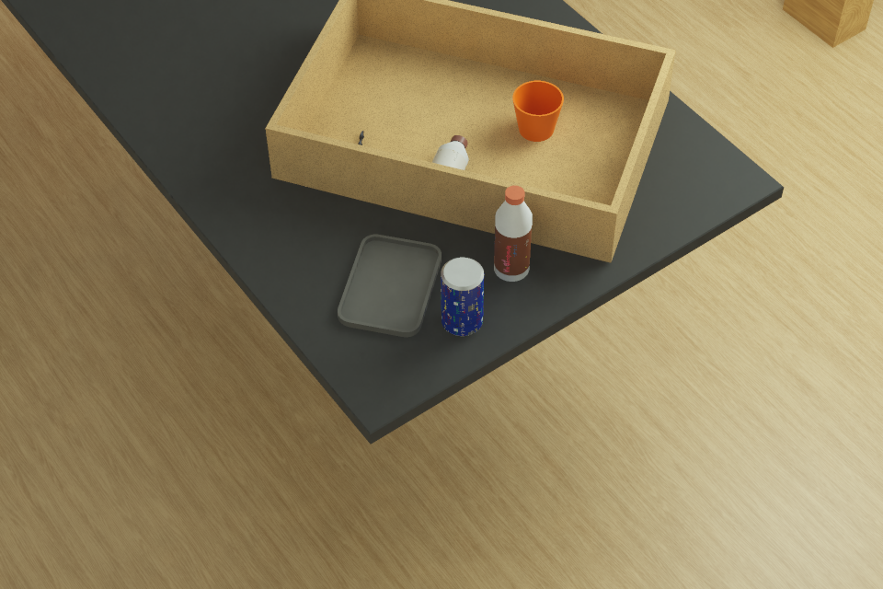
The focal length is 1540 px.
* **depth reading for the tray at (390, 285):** 2.49 m
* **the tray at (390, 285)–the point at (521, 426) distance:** 0.67 m
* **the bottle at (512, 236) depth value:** 2.41 m
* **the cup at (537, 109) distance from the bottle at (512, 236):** 0.39 m
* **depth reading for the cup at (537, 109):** 2.72 m
